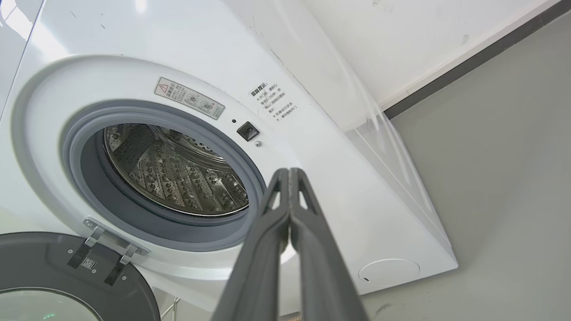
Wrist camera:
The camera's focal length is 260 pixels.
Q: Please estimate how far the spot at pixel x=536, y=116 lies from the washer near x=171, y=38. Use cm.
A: 75.1cm
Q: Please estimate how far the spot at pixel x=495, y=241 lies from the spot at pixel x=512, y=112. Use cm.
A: 33.9cm
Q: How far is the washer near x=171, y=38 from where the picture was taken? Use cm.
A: 25.2cm
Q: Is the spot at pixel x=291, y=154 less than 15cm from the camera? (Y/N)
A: N
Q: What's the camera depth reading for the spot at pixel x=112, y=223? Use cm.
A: 50.1cm
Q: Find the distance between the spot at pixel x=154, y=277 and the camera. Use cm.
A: 59.2cm
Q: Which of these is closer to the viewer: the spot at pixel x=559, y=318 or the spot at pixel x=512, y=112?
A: the spot at pixel x=559, y=318
